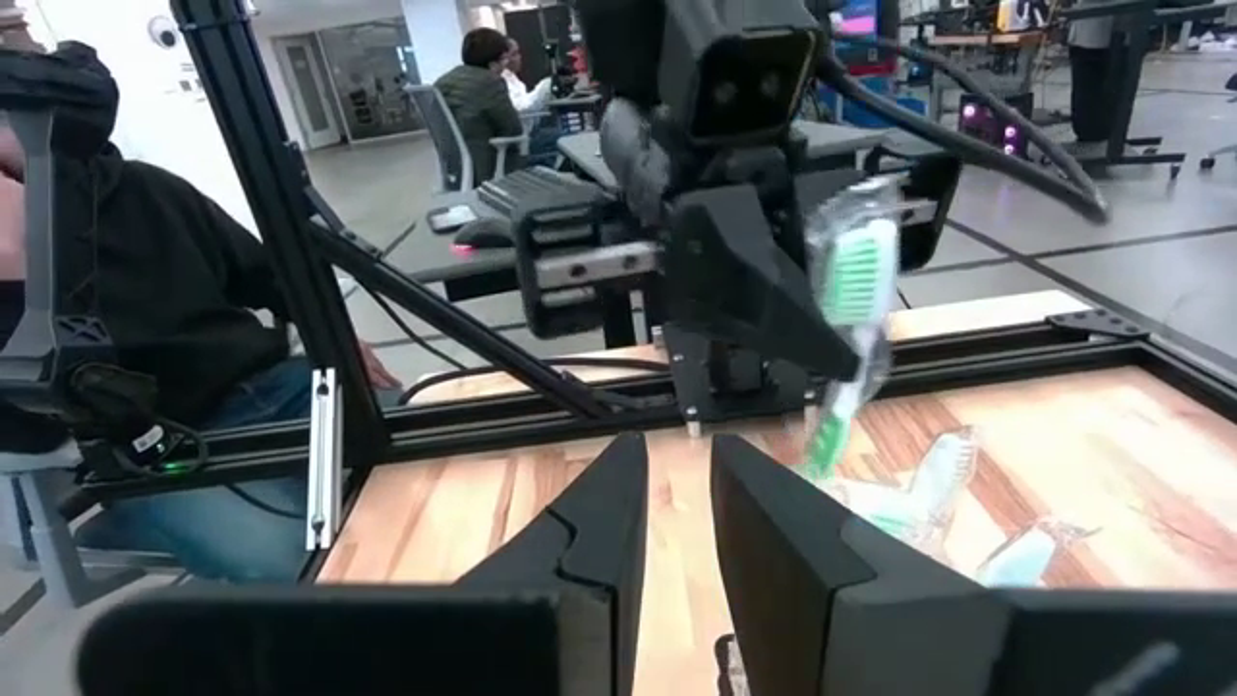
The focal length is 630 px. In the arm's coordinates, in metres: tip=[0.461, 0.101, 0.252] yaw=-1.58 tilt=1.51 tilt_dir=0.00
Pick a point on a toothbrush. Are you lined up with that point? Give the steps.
Toothbrush: at (861, 260)
Where the gripper would land if lowered straight down: below the image
Gap right in the image ≈ 0.054 m
Gap up in the image ≈ 0.068 m
Image right, in the arm's axes = (cos(yaw), sin(yaw)) = (cos(-1.58), sin(-1.58)) = (-0.009, -1.000)
Image up, in the arm's axes = (-sin(yaw), cos(yaw)) = (1.000, -0.009)
Move = gap right × image right + gap up × image up = 0.054 × (-0.009, -1.000) + 0.068 × (1.000, -0.009) = (0.068, -0.055) m
New position = tip + move = (0.461, 0.101) + (0.068, -0.055) = (0.529, 0.046) m
Length of the move = √(0.068² + (-0.055)²) = 0.087 m
Lined up (within 0.02 m)? 0.087 ≥ 0.02, so no
